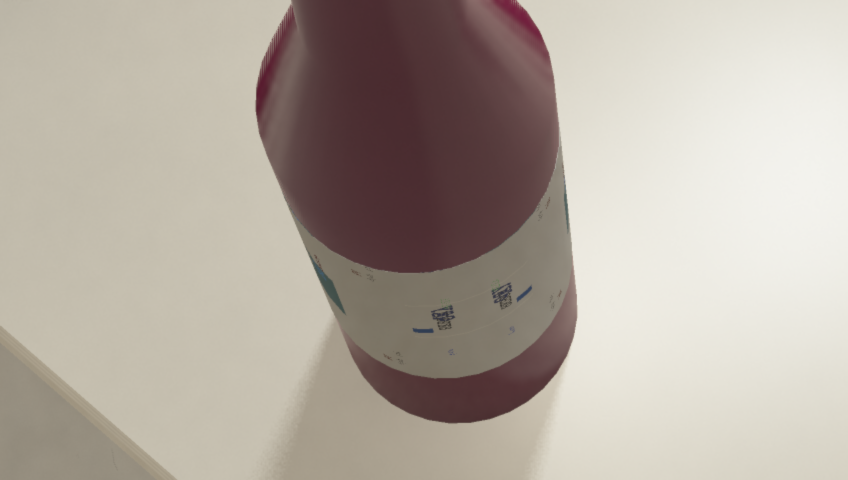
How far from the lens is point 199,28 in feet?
2.049

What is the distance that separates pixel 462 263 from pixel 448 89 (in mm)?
57

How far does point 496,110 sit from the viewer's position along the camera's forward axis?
43.7 centimetres

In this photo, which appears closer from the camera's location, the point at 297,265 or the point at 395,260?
the point at 395,260

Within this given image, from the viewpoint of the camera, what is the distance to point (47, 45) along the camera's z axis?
24.69 inches

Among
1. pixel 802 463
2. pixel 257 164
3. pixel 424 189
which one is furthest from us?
pixel 257 164

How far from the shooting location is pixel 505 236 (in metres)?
0.471

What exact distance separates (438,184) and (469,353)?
9.3 cm

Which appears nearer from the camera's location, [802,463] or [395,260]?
[395,260]

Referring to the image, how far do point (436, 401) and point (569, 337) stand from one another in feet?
0.129

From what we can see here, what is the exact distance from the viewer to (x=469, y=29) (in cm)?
42.3

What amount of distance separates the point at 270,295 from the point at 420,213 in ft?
0.513

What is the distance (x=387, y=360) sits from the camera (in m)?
0.540

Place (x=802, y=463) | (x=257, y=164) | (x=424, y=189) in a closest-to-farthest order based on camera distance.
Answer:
(x=424, y=189)
(x=802, y=463)
(x=257, y=164)

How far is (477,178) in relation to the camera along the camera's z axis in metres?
0.444

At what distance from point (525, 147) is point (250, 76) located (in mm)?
183

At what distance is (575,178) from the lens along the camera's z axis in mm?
599

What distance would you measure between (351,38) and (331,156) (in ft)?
0.136

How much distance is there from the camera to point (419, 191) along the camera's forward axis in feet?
1.447

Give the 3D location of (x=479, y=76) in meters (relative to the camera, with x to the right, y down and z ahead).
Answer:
(0.010, -0.030, 0.429)

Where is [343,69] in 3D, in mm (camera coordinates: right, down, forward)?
(-14, -31, 415)

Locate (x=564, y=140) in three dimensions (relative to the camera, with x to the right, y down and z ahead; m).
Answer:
(0.037, -0.026, 0.603)

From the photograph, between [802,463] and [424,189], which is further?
[802,463]
